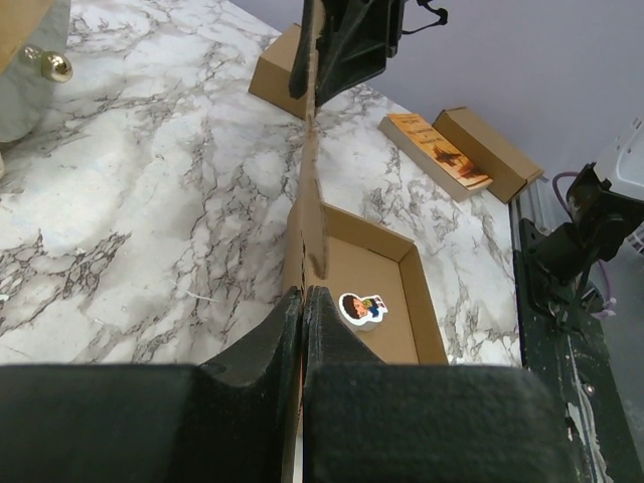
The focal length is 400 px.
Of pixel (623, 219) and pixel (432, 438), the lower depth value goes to pixel (432, 438).
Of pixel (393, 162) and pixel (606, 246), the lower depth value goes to pixel (606, 246).
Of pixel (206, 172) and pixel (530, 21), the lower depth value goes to pixel (206, 172).
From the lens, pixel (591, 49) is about sixty-three centimetres away.
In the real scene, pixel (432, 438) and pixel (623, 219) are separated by fifty-two centimetres, point to point.
